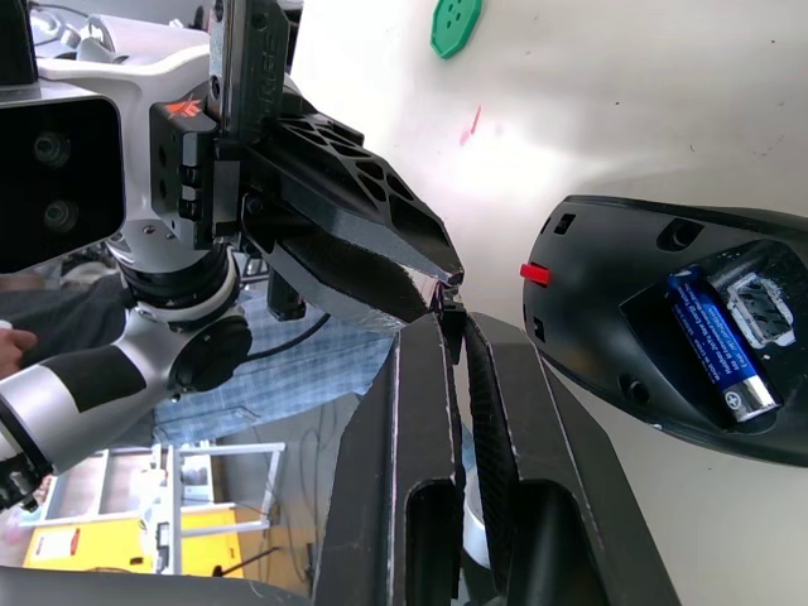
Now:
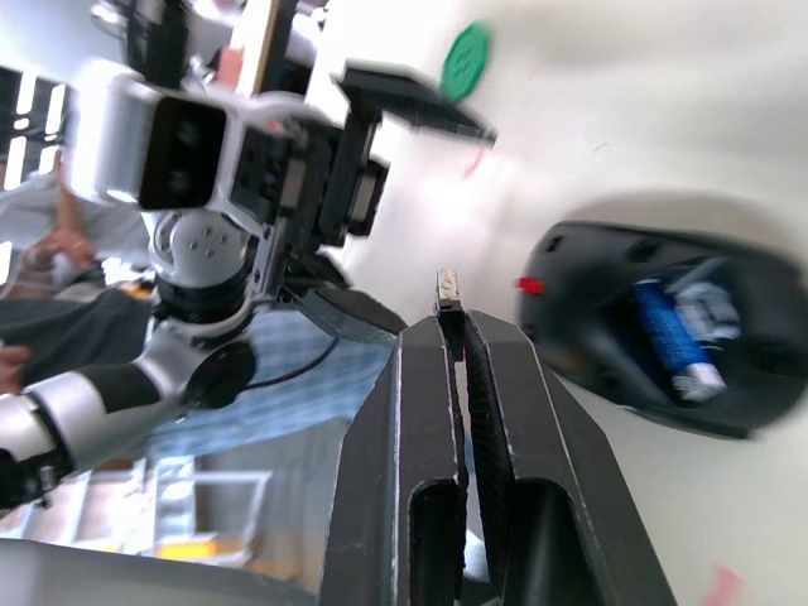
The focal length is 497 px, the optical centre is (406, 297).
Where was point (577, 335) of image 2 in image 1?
[593, 333]
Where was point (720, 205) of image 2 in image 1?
[766, 175]
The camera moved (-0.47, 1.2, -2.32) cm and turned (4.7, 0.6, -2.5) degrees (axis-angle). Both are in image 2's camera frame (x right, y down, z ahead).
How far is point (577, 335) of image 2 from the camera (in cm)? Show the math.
In image 1: (593, 333)
Lens distortion: small
Corrected for the turn = (593, 333) rotated by (-4.7, -0.6, 2.5) degrees = (586, 382)
Disparity in y = 382 - 335 = 47 px
Pixels from centre = 382 - 297 = 85 px
Depth = (focal length * move down - pixels from centre * move ahead) / disparity = (497 * 1.2 - 85 * (-2.32)) / 47 = (596.4 - (-197.2)) / 47 = 793.6 / 47 = 16.9 cm
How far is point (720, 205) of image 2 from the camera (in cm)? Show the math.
In image 1: (766, 175)
Lens distortion: small
Corrected for the turn = (766, 175) rotated by (-4.7, -0.6, 2.5) degrees = (757, 233)
Disparity in x = 757 - 720 = 37 px
Pixels from centre = 757 - 406 = 351 px
Depth = (focal length * move right - pixels from centre * move ahead) / disparity = (497 * (-0.47) - 351 * (-2.32)) / 37 = (-233.59 - (-814.32)) / 37 = 580.73 / 37 = 15.7 cm
